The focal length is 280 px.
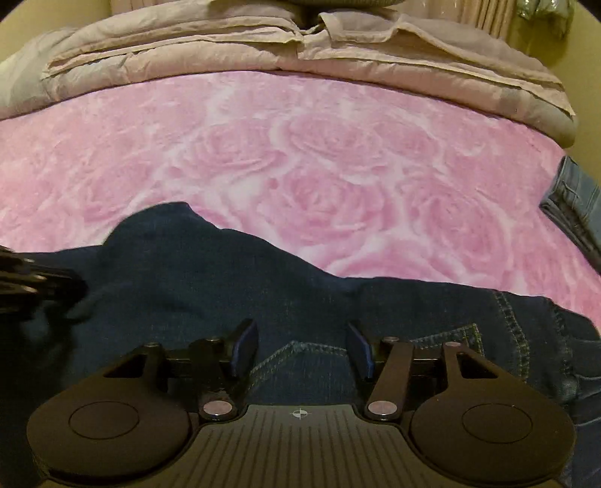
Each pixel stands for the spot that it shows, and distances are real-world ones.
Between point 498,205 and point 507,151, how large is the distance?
0.693ft

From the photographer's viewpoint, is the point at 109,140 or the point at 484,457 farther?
the point at 109,140

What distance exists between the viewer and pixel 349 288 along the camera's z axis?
15.5cm

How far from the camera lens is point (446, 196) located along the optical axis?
26.0cm

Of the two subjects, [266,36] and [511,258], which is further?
[266,36]

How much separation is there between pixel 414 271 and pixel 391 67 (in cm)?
45.0

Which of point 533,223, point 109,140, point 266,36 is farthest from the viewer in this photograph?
point 266,36

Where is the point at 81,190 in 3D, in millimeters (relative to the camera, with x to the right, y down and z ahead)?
(-249, -80, 241)

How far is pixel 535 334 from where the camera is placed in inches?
4.49

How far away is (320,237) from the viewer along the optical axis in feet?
0.70

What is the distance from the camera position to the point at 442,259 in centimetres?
20.8

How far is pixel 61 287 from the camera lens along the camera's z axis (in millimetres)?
139

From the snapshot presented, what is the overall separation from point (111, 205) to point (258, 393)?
230mm

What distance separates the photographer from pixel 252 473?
0.128 ft

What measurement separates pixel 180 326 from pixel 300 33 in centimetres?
55.6

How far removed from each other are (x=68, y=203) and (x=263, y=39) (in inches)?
17.24

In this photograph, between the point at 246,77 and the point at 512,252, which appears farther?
the point at 246,77

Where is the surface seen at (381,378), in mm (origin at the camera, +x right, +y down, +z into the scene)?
(22, 32, 71)

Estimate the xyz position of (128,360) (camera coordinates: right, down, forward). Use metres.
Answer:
(-0.055, 0.032, 0.074)

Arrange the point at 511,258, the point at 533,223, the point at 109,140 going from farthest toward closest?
the point at 109,140 > the point at 533,223 > the point at 511,258

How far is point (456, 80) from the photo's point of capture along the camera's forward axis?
41.9 centimetres

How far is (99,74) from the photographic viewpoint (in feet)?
1.38
